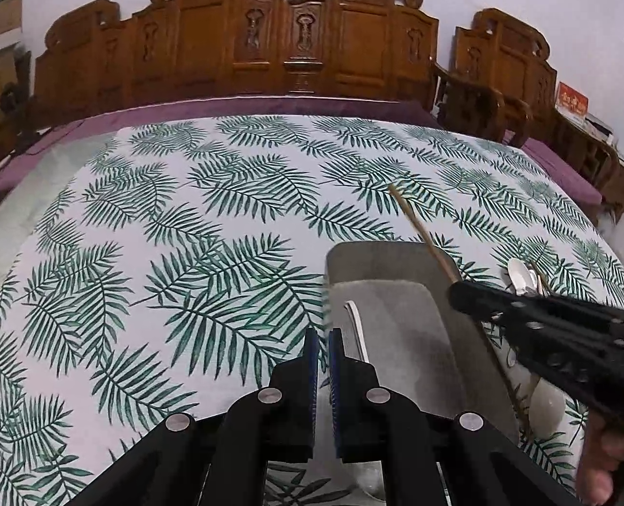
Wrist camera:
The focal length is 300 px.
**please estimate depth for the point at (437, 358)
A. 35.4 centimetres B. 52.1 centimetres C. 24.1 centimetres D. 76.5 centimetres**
C

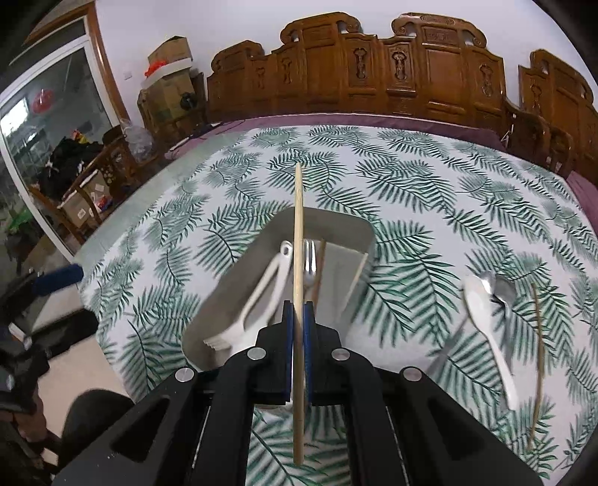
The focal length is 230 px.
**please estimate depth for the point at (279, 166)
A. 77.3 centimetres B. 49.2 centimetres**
B

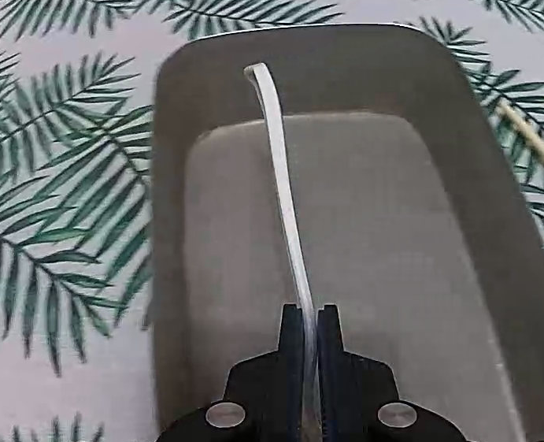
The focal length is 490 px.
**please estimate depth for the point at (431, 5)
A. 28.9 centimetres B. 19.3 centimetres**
A

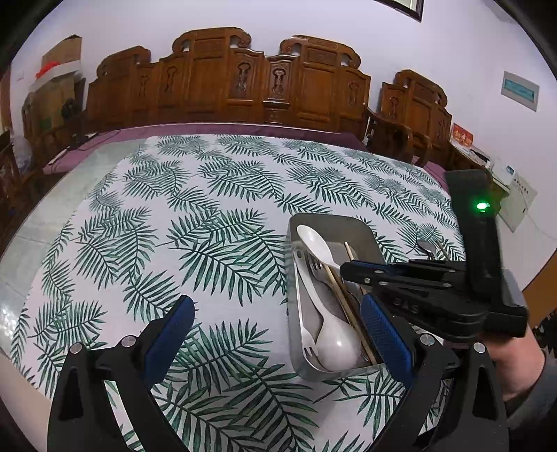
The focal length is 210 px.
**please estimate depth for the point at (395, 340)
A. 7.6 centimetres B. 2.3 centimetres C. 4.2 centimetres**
A

